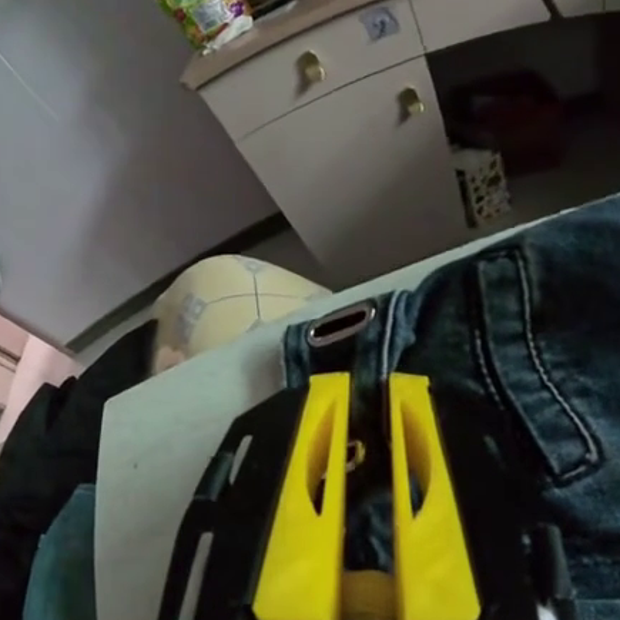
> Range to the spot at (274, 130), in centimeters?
About 103.7 centimeters
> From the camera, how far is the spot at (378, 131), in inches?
About 42.4 inches
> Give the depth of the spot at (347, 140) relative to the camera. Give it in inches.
About 42.8 inches
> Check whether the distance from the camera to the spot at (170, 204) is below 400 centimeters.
Yes
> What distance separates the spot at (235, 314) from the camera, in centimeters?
About 75.4 centimeters
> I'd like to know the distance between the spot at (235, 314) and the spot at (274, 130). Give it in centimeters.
About 56.4 centimeters
